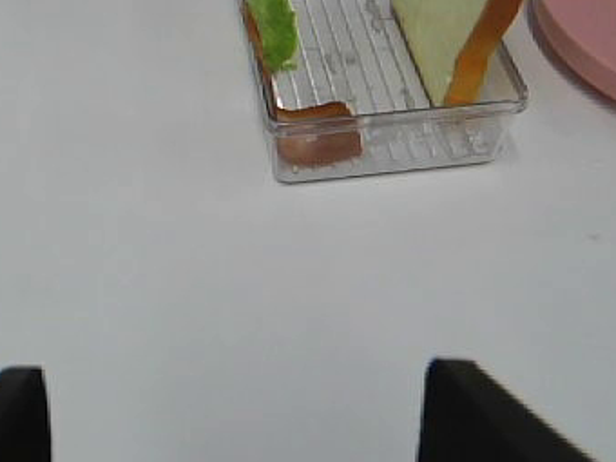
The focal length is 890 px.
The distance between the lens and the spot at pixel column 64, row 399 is 15 inches.
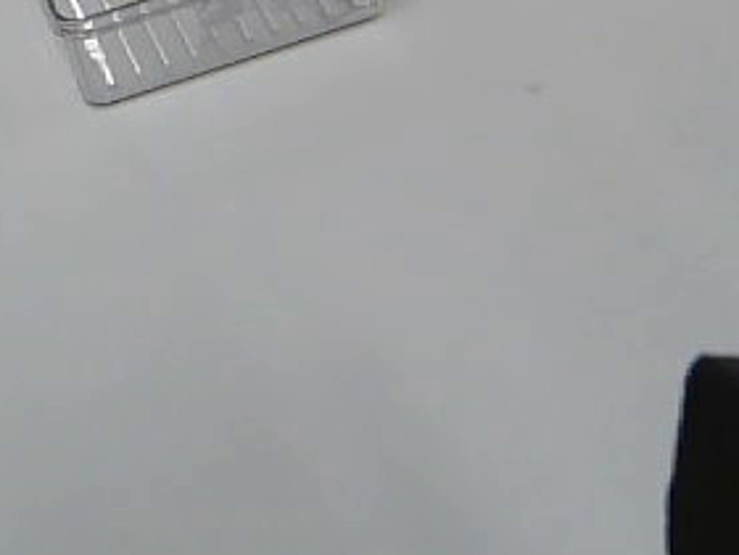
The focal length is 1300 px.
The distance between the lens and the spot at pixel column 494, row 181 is 18 inches.
